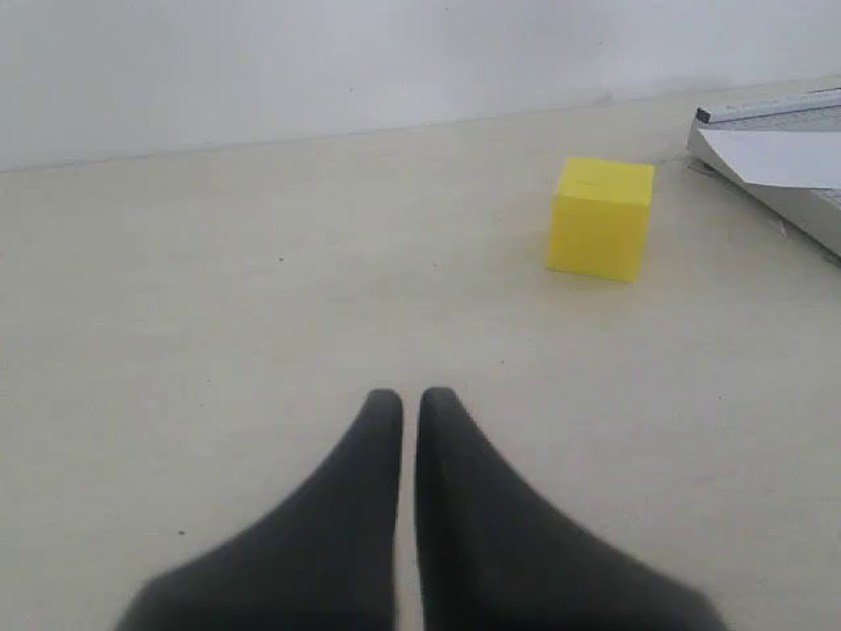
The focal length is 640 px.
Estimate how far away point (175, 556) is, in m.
0.278
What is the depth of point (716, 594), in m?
0.252
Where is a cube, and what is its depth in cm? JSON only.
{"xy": [601, 217], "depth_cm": 41.2}
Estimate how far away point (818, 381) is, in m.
0.342
